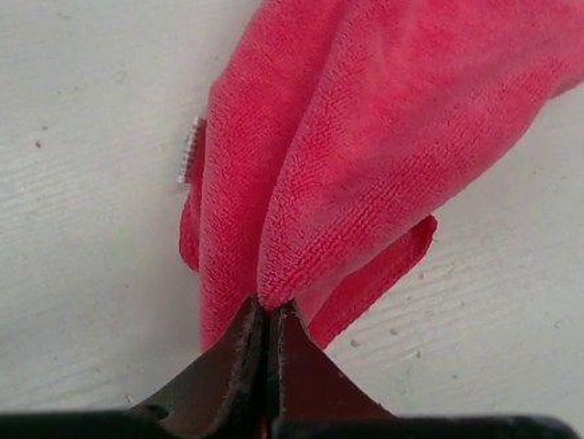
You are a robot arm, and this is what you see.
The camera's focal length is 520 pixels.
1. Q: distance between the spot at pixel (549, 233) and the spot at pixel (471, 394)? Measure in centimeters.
They're about 8.1 cm apart.
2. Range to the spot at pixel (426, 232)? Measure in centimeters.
It's about 21.4 cm away.
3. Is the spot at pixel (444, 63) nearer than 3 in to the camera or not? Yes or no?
no
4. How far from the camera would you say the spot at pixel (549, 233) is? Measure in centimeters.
Looks like 23.6 cm.
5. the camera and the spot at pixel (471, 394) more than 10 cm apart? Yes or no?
yes
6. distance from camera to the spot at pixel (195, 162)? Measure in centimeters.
Roughly 20.4 cm.
